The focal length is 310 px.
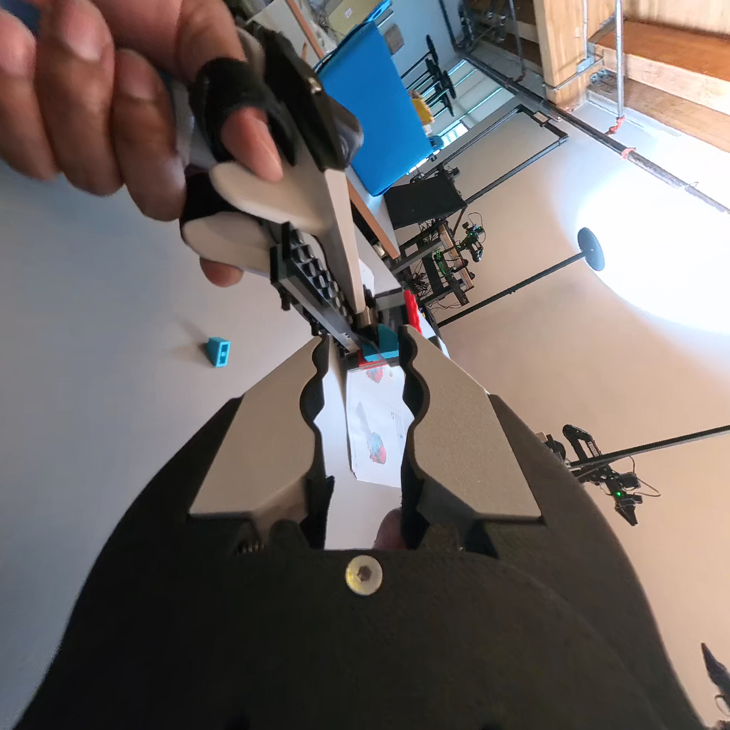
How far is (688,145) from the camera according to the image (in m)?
2.792

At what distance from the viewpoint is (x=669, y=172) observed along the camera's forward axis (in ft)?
8.715

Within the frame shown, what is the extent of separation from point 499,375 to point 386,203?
2004mm

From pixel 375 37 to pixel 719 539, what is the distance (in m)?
2.903

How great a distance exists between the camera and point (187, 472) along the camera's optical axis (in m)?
0.070

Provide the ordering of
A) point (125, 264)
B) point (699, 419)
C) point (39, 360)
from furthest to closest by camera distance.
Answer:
point (699, 419), point (125, 264), point (39, 360)

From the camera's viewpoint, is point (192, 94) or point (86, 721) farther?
point (192, 94)

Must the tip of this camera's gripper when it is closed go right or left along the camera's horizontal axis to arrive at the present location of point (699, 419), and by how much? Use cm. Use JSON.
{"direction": "right", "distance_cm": 219.6}

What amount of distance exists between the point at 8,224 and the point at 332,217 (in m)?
0.135

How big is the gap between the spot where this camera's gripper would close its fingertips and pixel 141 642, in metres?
0.126

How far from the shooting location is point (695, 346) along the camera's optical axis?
2.170 metres

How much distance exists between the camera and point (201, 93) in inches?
4.39

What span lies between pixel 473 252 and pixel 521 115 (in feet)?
10.756

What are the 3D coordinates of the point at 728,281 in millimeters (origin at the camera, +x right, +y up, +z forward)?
(2624, 600, 2212)

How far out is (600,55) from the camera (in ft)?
11.289

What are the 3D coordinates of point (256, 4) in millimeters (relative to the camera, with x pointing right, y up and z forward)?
(-487, 1622, 1379)

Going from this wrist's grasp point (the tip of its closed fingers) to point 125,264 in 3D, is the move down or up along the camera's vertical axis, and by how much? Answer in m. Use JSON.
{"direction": "up", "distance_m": 0.040}

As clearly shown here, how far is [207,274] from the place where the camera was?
145 millimetres

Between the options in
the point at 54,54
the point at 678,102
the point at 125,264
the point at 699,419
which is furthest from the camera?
the point at 678,102

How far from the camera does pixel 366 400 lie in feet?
1.104

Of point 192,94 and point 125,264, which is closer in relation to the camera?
point 192,94

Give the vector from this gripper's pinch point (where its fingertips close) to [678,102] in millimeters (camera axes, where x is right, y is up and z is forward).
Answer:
(3018, 2508, 2794)

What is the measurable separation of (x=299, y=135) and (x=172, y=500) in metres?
0.154

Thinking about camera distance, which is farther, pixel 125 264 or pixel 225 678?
pixel 125 264

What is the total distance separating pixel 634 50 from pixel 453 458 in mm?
5028

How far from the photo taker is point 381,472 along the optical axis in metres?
0.305

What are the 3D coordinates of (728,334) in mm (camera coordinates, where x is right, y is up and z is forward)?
(2486, 212, 2096)
